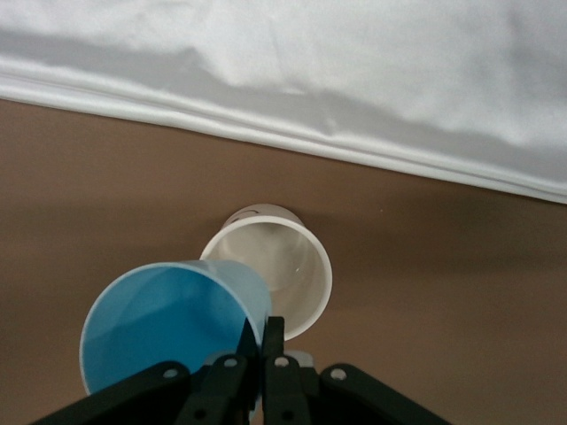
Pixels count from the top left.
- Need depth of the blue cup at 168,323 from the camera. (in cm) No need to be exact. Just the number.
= 19
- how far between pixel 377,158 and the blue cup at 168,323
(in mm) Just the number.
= 216
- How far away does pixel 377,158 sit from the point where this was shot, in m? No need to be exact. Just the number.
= 0.30
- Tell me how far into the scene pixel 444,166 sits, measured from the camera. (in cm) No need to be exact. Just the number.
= 31
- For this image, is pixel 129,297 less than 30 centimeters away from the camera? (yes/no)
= yes
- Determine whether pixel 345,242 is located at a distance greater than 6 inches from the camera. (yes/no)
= yes
